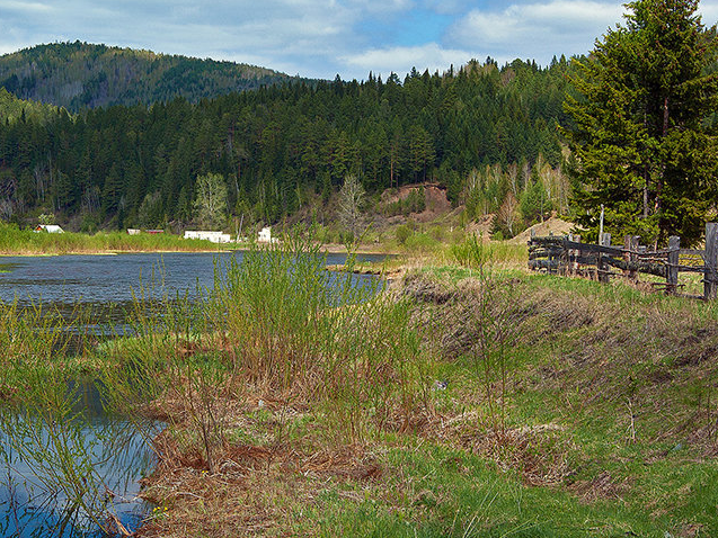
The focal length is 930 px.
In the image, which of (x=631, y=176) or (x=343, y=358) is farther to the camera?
(x=631, y=176)

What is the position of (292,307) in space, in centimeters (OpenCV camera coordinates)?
(-90, 52, 1233)

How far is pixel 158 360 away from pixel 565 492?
5.64m

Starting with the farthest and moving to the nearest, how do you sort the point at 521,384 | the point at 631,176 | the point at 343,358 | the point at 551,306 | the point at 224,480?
the point at 631,176
the point at 551,306
the point at 521,384
the point at 343,358
the point at 224,480

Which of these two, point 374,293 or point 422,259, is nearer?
point 374,293

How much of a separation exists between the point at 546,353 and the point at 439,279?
981cm

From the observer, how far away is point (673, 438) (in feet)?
35.9

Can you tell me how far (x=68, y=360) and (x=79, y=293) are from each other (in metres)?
20.8

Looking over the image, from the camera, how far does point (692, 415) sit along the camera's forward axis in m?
11.3

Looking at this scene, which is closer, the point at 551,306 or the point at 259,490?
the point at 259,490

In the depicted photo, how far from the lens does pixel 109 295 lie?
38463 mm

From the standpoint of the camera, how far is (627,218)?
1266 inches

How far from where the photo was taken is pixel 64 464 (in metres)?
9.41

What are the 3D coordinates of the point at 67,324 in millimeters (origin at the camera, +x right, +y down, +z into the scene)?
(-8427, 1616, 26184)

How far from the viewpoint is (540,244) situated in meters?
32.5

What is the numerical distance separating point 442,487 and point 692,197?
25.9 metres

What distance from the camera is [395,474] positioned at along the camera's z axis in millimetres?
9183

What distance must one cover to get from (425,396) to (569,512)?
3263 mm

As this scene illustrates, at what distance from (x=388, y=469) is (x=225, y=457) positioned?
6.71 feet

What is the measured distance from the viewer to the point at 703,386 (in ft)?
40.4

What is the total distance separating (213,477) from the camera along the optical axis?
9835mm

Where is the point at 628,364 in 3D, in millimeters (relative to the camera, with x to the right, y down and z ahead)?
(3980, 1414, 14101)

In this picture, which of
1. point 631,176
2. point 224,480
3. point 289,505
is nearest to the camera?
point 289,505
